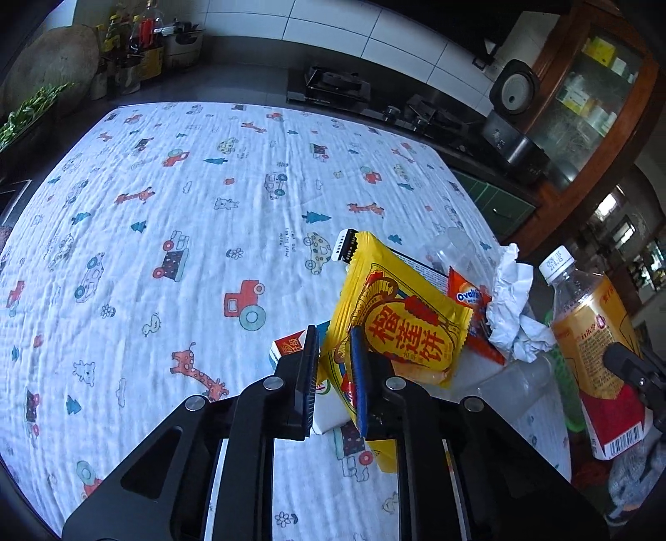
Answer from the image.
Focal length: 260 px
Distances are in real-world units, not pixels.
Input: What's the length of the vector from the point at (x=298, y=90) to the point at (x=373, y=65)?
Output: Around 19.2 inches
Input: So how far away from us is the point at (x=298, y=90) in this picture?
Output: Around 22.9 inches
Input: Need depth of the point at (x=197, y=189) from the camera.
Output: Around 9.9 inches
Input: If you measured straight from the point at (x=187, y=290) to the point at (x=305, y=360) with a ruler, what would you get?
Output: Around 5.8 inches
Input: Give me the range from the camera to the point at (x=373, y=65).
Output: Around 31.7 inches
